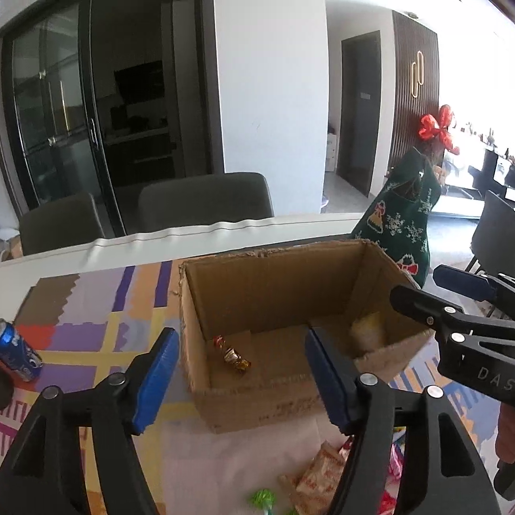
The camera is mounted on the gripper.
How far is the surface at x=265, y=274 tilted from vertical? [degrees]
1 deg

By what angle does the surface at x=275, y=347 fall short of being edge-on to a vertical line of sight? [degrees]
86 deg

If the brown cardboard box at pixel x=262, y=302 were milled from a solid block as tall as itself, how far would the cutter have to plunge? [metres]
0.14 meters

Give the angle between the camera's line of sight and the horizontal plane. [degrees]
36 deg

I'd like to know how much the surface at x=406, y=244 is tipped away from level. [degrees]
71 deg

